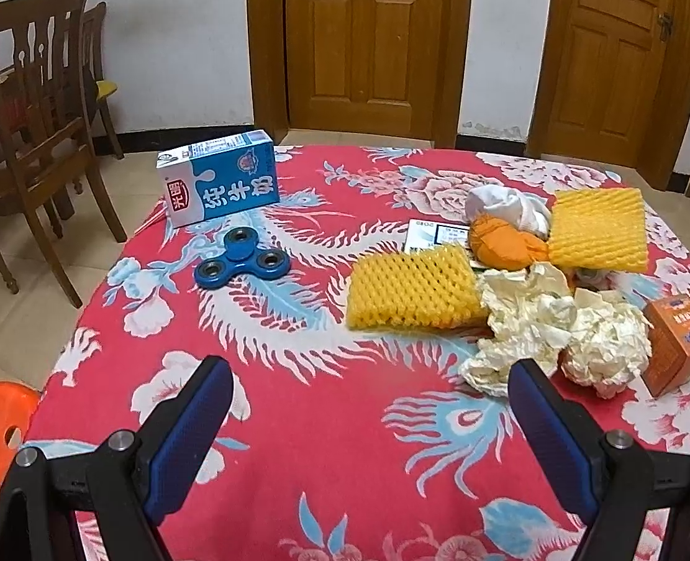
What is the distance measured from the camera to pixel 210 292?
0.266m

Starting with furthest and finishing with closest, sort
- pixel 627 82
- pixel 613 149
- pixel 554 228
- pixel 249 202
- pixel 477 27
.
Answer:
pixel 613 149, pixel 627 82, pixel 477 27, pixel 249 202, pixel 554 228

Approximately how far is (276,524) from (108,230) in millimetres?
1562

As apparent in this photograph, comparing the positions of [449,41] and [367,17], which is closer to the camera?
[449,41]

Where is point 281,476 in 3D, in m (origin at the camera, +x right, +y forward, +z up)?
(-0.033, 0.169, -0.097)

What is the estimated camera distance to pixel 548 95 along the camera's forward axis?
145.8 cm

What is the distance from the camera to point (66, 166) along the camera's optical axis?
0.930 meters

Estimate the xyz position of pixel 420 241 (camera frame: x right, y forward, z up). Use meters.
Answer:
(0.055, 0.275, 0.029)

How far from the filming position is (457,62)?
142.7 centimetres

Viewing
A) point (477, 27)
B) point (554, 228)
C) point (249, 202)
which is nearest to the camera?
point (554, 228)

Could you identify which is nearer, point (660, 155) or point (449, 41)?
point (449, 41)

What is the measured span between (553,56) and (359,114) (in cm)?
104.8

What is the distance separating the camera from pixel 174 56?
1.531 metres

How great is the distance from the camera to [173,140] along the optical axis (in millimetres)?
1868

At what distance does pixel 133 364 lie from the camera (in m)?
0.217

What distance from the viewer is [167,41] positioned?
1.476 m

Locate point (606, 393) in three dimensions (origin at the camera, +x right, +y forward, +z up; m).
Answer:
(0.147, 0.174, -0.068)

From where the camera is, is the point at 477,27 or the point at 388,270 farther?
the point at 477,27

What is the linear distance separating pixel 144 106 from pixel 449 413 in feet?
7.142

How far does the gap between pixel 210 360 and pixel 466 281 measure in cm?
16.0

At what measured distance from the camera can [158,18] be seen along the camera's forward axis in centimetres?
138.8

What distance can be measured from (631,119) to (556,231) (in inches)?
86.46

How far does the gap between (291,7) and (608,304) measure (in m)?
2.011
